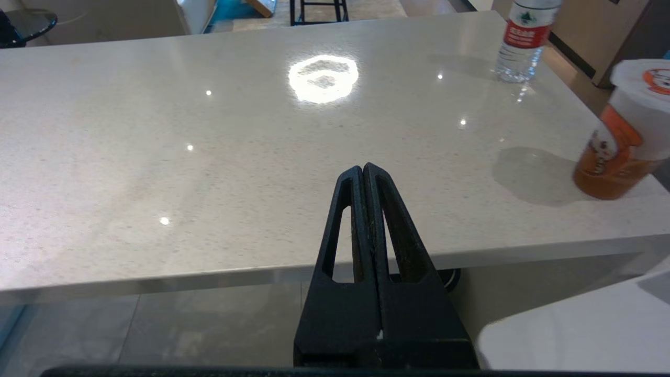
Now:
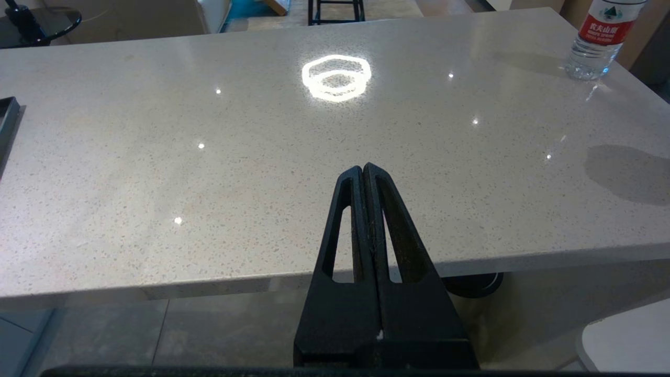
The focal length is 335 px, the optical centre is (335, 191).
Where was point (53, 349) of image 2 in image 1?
[19, 351]
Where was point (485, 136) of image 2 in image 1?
[401, 139]
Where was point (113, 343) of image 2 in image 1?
[80, 344]
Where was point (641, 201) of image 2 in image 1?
[538, 202]
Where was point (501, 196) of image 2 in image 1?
[403, 198]
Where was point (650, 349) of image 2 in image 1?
[542, 347]
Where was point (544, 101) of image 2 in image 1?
[468, 104]
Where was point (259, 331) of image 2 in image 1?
[225, 331]
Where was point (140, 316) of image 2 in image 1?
[108, 317]
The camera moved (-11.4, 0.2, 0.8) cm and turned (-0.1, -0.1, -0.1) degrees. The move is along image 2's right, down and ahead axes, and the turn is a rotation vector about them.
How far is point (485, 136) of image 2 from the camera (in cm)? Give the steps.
Same point in image 1: (401, 139)
Lens distortion: small
With the camera's turn undone = (401, 139) rotated by (0.1, 0.1, 0.1) degrees = (402, 138)
Shift in x = 402 − 485 = -83 px
Pixels from centre = 402 − 335 = 67 px
Depth = (focal length × move right − pixels from centre × move ahead) ÷ shift = (335 × (-11.4) − 67 × 0.8) ÷ (-83) = (-3819 − 53.6) ÷ (-83) = -3872.6 ÷ (-83) = 46.7 cm
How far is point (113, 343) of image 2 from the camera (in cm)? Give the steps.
Same point in image 1: (80, 344)
Lens distortion: small
With the camera's turn undone = (80, 344) rotated by (0.1, 0.1, 0.1) degrees = (81, 343)
Shift in x = 81 − 113 = -32 px
Pixels from centre = 81 − 335 = -254 px
Depth = (focal length × move right − pixels from centre × move ahead) ÷ shift = (335 × (-11.4) − (-254) × 0.8) ÷ (-32) = (-3819 − (-203.2)) ÷ (-32) = -3615.8 ÷ (-32) = 113.0 cm
